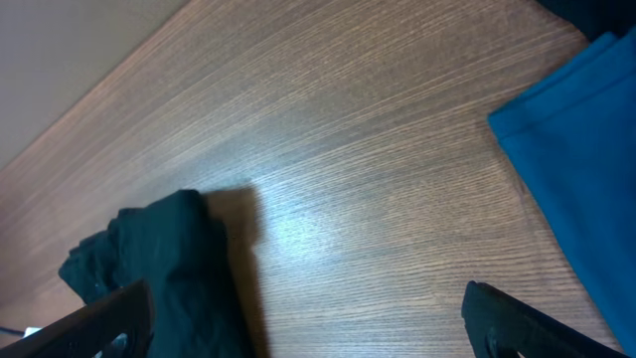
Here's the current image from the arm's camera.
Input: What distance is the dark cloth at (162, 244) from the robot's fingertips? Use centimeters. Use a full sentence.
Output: The gap from the gripper tips to the dark cloth at (162, 244) is around 29.4 cm.
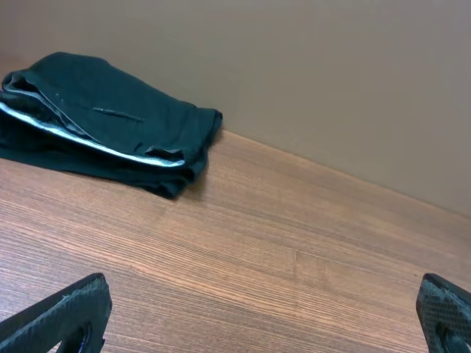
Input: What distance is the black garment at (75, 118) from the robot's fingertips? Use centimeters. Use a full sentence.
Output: The gap from the gripper tips to the black garment at (75, 118) is around 36.9 cm.
